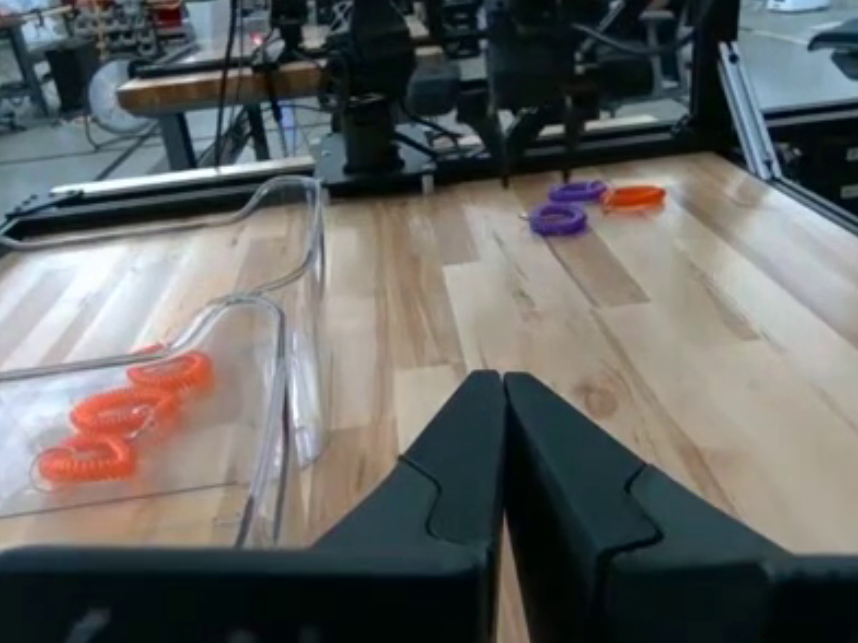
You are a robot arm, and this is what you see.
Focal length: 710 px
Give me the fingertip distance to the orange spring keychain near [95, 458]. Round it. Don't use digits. Thirty-three centimetres.
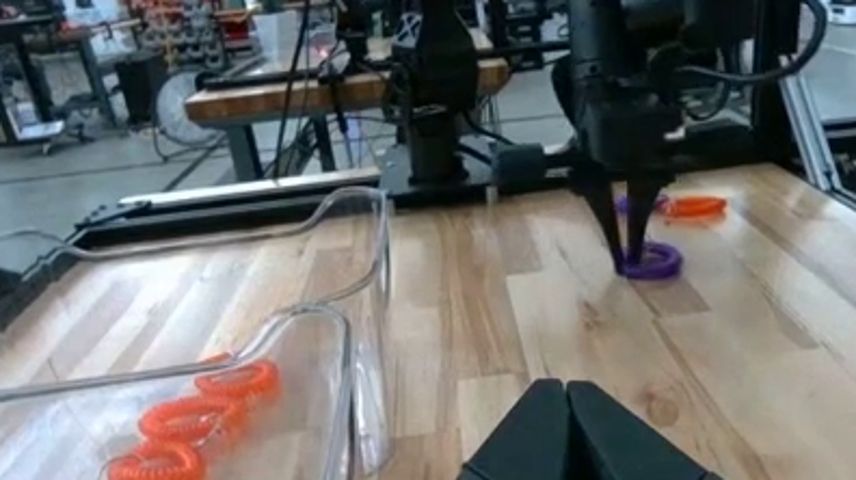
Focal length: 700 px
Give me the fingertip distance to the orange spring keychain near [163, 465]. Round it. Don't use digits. Thirty-three centimetres.
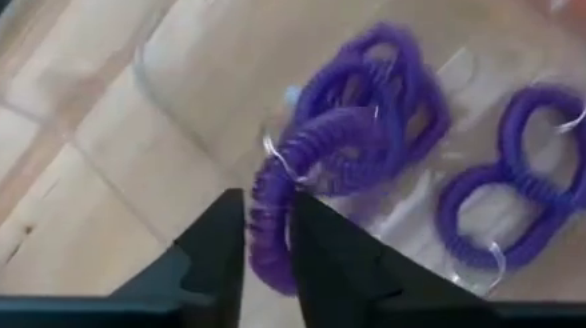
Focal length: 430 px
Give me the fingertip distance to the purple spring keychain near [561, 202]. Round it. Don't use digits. Fifteen centimetres.
